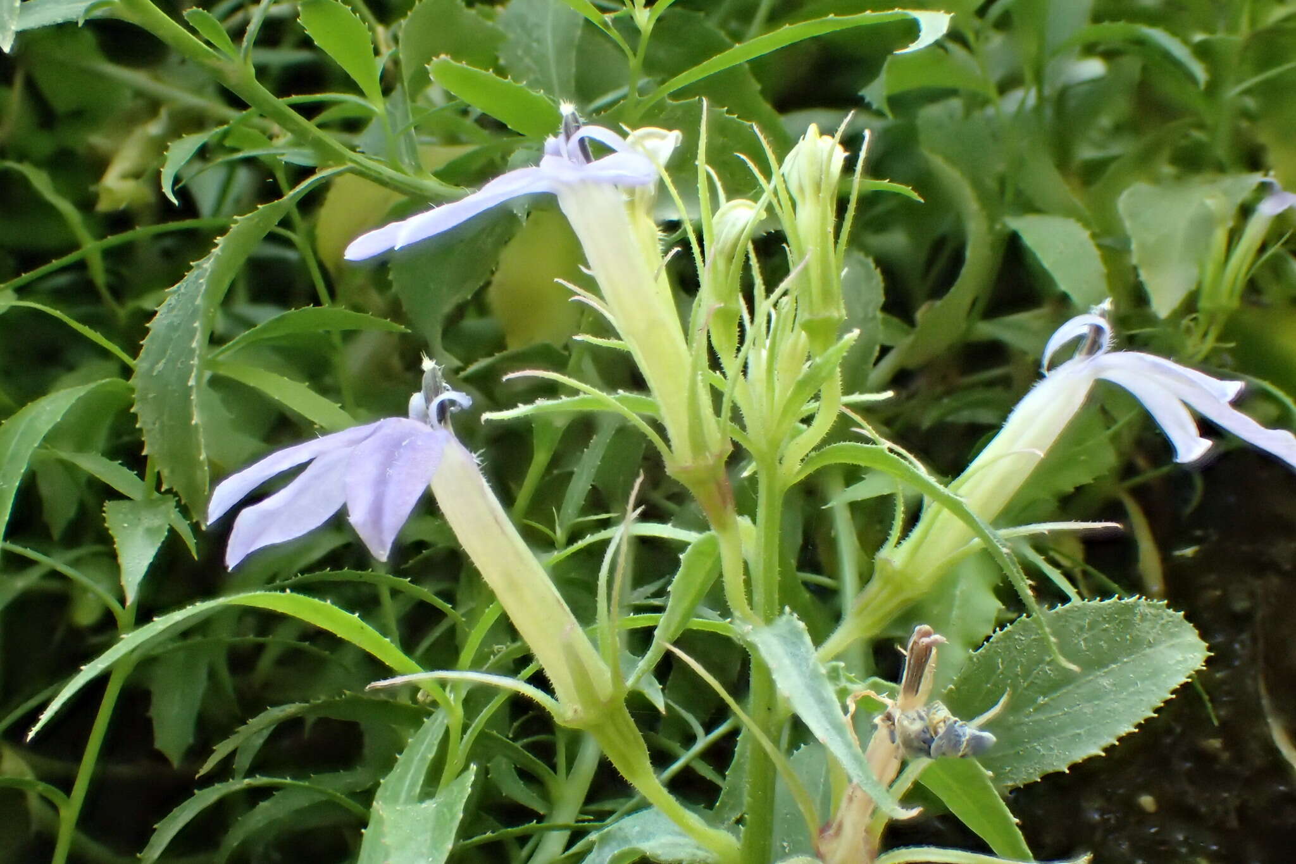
How far are the lance-shaped leaf located at (1071, 697) and the green leaf located at (253, 599) from each other, in inches? Digits only.
2.3
Please determine how far apart the flower bud located at (817, 233) and the flower petal located at (450, 214) are. Answer in inches. Digits only.
0.9
I want to know how far the lance-shaped leaf located at (1071, 697) is from the camera. Answer in inches. Digits only.
4.2
How far from the camera would you say the flower petal located at (450, 214) is, in inches? Digits only.
3.5
